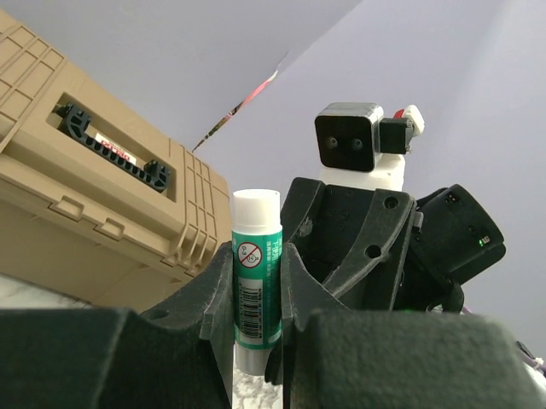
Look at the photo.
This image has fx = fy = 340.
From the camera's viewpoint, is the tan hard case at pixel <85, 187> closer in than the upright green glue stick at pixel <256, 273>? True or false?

false

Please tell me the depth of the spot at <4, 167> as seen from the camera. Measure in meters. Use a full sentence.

The distance between the lens and the spot at <4, 167> is 0.305 m.

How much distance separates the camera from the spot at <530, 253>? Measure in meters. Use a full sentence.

The spot at <530, 253> appears at a camera distance of 0.658 m.

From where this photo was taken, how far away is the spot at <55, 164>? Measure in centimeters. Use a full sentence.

The range from the camera to the spot at <55, 164> is 32.9 cm.

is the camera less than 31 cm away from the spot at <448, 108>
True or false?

false

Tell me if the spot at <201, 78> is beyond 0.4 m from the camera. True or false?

true

